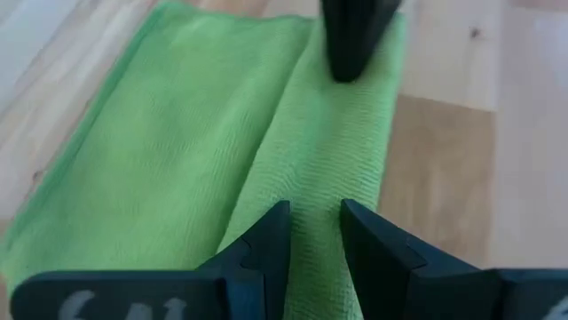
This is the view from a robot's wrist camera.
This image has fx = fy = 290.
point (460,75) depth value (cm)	15.0
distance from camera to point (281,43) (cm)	15.6
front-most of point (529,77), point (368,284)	point (368,284)
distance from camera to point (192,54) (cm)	16.2
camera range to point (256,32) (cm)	16.3
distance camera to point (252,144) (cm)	13.5
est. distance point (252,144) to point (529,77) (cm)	14.5
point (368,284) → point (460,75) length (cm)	12.8
